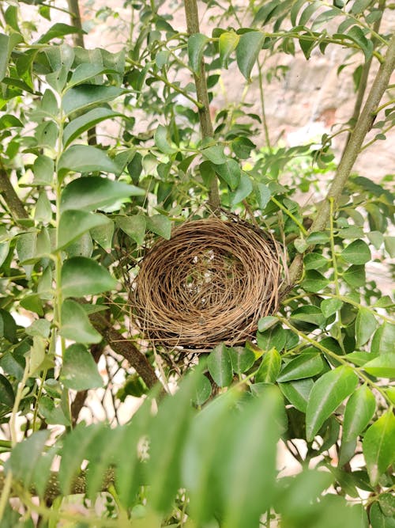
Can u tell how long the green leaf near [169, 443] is 4.8 centimetres
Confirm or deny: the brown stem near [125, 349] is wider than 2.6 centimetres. no
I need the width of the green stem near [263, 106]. 0.3 centimetres
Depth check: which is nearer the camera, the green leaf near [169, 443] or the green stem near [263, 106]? the green leaf
